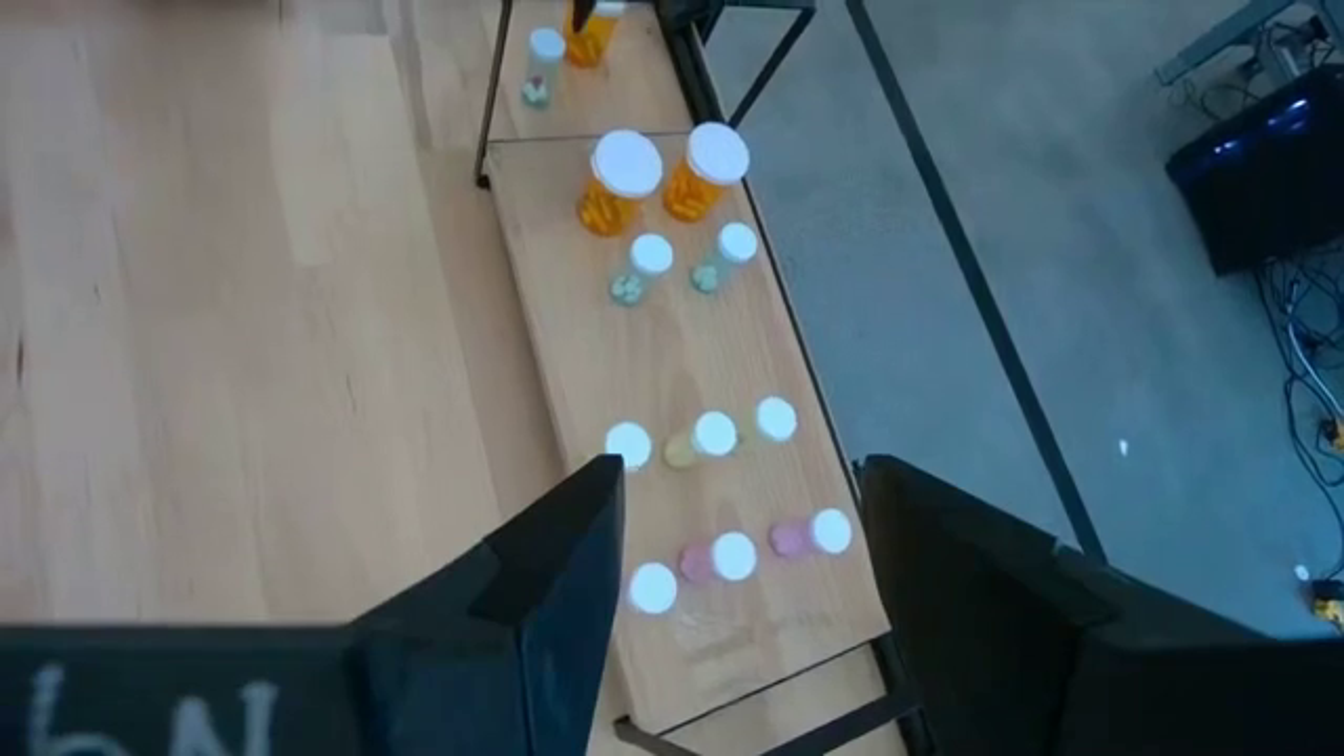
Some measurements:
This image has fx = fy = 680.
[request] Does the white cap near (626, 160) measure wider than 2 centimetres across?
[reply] Yes.
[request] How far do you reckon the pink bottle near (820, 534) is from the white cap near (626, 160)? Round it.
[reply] Around 26 centimetres.
